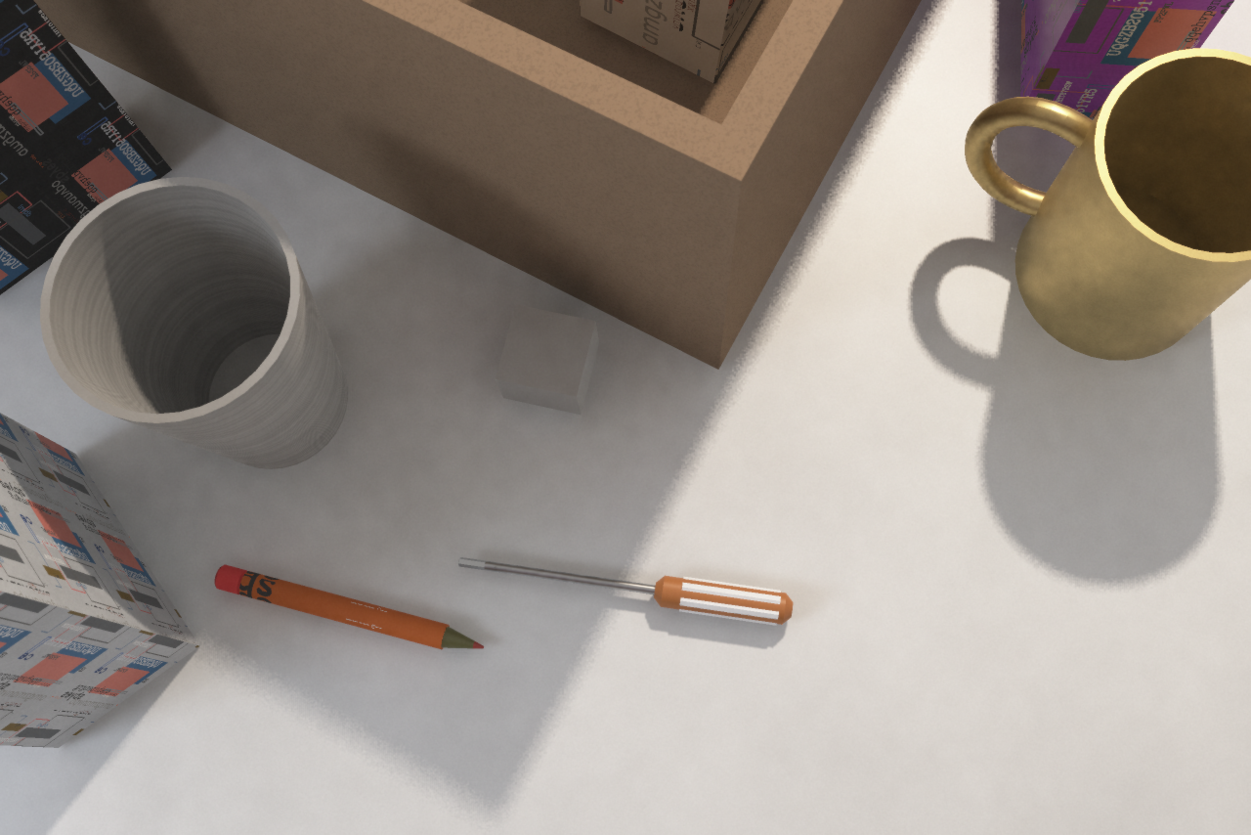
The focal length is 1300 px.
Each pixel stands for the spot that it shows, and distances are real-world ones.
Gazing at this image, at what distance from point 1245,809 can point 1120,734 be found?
49 millimetres

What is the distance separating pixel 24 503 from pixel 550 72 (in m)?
0.22

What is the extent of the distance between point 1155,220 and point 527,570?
287 millimetres

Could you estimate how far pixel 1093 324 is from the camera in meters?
0.49

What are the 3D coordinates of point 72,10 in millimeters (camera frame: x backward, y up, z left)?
(-520, 163, 221)

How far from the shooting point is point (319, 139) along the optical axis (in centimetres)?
50.9

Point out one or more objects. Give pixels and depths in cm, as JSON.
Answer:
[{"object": "pen", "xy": [341, 608], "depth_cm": 48.6}, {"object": "cup", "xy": [194, 324], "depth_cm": 49.1}]

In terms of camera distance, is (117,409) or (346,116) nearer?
(117,409)

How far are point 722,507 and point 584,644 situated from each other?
74 mm

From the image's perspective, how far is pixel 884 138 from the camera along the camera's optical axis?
21.28 inches

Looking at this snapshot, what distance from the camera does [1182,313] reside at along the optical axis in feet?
1.51

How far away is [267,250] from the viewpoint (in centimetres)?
44.7

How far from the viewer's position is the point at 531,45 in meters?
0.37

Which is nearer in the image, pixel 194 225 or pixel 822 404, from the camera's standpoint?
pixel 194 225

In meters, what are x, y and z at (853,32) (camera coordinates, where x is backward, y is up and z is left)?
(-0.415, 0.123, -0.073)

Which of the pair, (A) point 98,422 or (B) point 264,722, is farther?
(A) point 98,422

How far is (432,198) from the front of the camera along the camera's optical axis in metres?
0.51

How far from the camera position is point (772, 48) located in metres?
0.36
